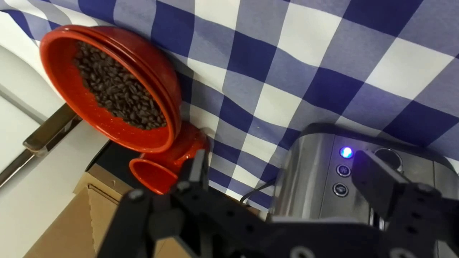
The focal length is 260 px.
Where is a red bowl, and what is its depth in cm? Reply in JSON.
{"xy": [152, 141], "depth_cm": 32.8}
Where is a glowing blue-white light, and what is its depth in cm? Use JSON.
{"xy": [346, 152], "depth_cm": 23.3}
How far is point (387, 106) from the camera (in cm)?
22.8
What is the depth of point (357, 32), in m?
0.194
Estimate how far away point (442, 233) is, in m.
0.112
